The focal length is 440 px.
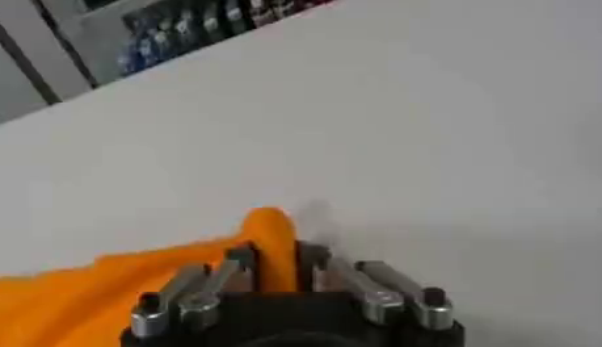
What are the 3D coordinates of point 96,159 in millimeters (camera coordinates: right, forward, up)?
(-200, 409, 13)

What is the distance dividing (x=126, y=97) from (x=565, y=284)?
45.2cm

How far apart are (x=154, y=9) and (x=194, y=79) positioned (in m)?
1.07

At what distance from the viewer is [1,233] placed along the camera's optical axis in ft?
1.22

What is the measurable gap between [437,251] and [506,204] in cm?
4.4

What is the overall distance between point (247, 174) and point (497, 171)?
0.16 metres

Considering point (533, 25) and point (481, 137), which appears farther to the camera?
point (533, 25)

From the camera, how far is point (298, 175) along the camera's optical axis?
0.30 metres

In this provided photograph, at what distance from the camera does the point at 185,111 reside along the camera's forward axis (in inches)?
16.48

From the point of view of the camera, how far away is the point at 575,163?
235mm

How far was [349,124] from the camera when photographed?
1.049ft

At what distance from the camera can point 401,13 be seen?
413 mm

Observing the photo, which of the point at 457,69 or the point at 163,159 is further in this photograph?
the point at 163,159

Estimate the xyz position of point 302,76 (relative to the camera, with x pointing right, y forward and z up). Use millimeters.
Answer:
(0, 391, 87)

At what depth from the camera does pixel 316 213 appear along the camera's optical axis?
0.27 metres

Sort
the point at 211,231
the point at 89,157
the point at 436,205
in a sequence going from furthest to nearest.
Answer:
the point at 89,157, the point at 211,231, the point at 436,205

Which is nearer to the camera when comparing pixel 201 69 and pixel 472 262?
pixel 472 262

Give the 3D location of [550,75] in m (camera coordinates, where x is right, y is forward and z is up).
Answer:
(0.159, 0.289, 0.063)

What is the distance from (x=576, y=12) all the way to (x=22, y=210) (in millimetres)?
487

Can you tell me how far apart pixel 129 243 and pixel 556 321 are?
25.5cm

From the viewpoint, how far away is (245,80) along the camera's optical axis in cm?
42.1

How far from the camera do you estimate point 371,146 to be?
0.29 metres

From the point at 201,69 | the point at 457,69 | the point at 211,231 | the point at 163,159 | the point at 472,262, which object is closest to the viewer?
the point at 472,262
